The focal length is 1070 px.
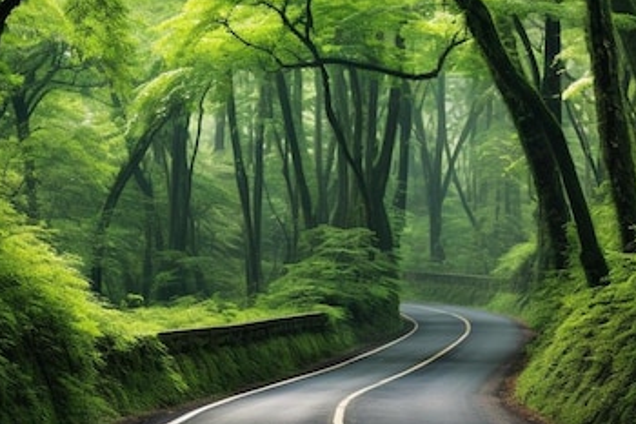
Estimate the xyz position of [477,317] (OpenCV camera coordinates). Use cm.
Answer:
(761, 504, 5076)

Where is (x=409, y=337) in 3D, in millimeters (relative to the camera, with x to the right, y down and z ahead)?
(3451, 4712, 39969)

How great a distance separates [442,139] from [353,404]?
173 feet

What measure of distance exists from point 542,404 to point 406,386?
4.95 m

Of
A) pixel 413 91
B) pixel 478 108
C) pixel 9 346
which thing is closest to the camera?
pixel 9 346

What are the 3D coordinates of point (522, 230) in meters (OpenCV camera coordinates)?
(14.91, 1.32, 77.30)

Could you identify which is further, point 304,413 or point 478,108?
point 478,108

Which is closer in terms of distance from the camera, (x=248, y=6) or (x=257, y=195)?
(x=248, y=6)

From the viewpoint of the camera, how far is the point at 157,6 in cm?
4004

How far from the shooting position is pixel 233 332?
84.7 ft

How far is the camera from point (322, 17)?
3386 centimetres

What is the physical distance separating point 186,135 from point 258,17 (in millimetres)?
15501

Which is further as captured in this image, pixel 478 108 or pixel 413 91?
pixel 478 108

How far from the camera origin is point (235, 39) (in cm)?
3478

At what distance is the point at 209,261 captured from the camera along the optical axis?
54.4 m

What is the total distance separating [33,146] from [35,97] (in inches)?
94.5

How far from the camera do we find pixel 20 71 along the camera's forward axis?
4025 centimetres

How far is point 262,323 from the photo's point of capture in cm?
2837

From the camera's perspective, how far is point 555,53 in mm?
34511

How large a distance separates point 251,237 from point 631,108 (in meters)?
23.9

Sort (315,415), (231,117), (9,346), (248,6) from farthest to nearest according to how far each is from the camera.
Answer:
1. (231,117)
2. (248,6)
3. (315,415)
4. (9,346)

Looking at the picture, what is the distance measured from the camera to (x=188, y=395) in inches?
838

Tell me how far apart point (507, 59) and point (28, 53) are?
2299 centimetres
